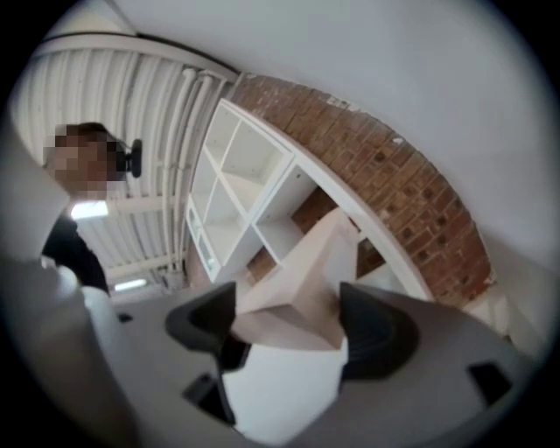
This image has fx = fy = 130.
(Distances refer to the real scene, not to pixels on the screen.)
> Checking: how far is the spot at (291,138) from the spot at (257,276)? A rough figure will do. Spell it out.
ninety-four centimetres
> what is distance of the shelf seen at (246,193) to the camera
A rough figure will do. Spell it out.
fifty-two centimetres
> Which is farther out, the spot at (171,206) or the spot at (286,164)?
the spot at (171,206)
